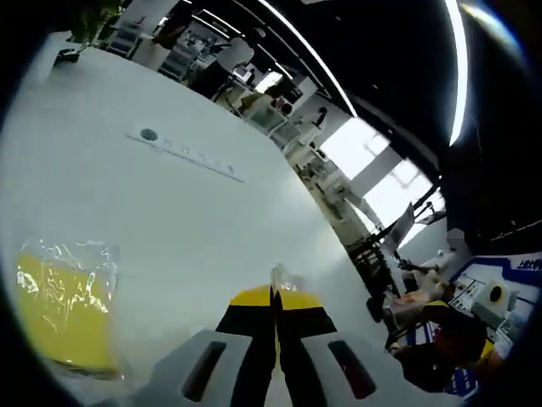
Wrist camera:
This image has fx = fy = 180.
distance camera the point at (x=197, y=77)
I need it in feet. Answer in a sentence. It's about 6.3 ft away.
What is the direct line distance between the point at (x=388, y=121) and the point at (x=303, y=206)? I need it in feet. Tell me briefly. ~14.8 ft
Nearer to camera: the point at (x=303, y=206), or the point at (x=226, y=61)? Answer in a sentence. That's the point at (x=303, y=206).
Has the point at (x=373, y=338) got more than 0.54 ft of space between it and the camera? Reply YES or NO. YES.
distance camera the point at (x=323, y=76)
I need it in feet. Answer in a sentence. That's 15.1 ft.
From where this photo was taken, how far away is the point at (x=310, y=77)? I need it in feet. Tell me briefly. 17.4 ft from the camera.
